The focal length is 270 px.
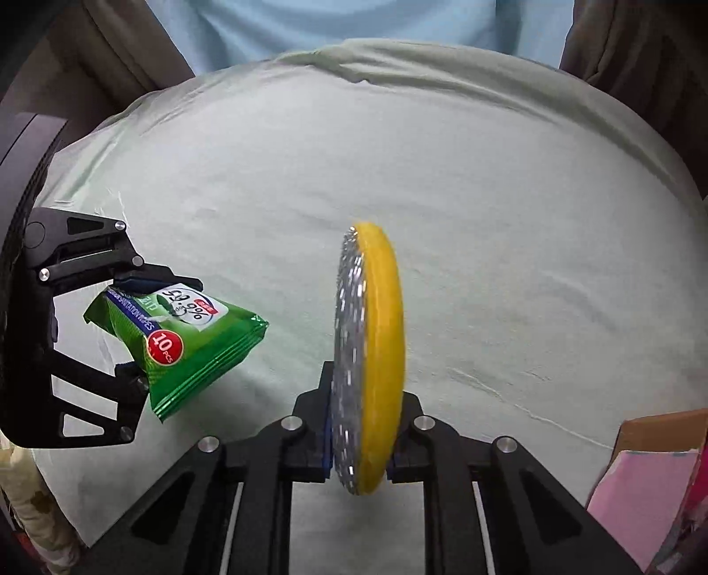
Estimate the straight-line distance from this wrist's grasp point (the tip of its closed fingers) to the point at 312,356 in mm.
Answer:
32

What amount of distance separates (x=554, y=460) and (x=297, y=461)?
0.145 metres

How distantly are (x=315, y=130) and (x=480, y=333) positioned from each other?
0.750 feet

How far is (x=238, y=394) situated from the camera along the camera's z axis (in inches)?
5.84

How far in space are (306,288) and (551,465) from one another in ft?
0.610

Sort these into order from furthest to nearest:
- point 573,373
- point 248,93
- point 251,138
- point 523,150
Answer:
point 248,93 → point 251,138 → point 523,150 → point 573,373

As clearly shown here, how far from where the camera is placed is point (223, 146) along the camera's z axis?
246 millimetres

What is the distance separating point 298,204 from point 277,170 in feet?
0.172

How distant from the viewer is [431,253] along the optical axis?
160 mm

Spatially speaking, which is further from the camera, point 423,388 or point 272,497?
point 423,388

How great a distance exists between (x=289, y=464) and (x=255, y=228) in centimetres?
17.1

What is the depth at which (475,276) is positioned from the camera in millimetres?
151

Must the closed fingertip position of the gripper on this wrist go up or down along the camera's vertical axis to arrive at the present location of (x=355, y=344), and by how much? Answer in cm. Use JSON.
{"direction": "up", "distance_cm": 2.6}

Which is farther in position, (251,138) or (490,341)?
(251,138)

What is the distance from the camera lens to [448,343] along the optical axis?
0.460ft

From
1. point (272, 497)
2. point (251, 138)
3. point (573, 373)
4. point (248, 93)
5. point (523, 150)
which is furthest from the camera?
point (248, 93)

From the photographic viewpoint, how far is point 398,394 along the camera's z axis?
6.1 cm

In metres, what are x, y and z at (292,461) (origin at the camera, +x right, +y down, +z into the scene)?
(-0.018, 0.046, 0.066)

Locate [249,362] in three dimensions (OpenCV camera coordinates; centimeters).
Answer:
(-6.4, 3.7, 15.5)

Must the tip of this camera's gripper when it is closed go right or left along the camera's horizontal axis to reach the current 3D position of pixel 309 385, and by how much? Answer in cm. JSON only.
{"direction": "left", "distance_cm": 2.6}

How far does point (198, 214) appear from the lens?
0.212 metres

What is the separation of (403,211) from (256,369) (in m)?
0.138

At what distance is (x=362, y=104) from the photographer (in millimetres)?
229

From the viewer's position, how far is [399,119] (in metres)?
0.211

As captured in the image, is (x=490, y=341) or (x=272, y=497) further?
(x=490, y=341)

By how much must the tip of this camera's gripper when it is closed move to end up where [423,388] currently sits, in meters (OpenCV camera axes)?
(0.035, 0.009, 0.005)

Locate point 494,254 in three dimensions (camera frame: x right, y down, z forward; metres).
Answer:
(0.088, -0.030, 0.153)
